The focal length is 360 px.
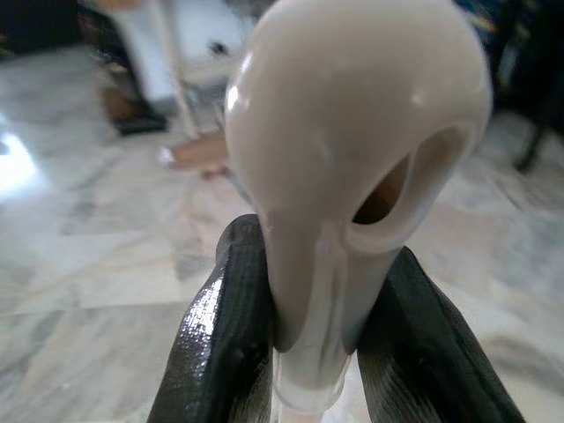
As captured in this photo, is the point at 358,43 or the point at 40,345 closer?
the point at 358,43

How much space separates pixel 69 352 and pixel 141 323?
18.6 cm

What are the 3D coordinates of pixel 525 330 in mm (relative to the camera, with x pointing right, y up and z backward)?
(572, -287, -860)

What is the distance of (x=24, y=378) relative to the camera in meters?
0.876

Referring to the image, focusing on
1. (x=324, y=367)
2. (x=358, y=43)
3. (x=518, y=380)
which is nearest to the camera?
(x=358, y=43)

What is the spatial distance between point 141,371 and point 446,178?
970mm

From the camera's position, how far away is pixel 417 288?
65 millimetres

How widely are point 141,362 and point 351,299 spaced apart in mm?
963

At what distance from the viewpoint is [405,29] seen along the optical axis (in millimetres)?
55

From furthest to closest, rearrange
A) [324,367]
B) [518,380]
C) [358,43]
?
[518,380]
[324,367]
[358,43]

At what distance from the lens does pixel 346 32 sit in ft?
0.176

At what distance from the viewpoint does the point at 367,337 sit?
7.1cm

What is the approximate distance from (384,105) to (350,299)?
0.033m

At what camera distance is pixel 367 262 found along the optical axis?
59 mm

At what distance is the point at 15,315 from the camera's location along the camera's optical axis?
3.268 ft

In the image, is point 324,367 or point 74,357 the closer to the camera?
point 324,367

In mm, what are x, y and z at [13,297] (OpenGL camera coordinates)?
(-810, -255, -1045)

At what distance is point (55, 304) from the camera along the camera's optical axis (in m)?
1.014

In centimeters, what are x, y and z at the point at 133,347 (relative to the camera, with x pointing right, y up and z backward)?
(-39.2, -34.8, -90.2)

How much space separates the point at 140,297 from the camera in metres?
1.005

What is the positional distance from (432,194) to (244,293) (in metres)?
0.037

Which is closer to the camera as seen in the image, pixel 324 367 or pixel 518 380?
pixel 324 367

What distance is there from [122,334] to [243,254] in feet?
3.305
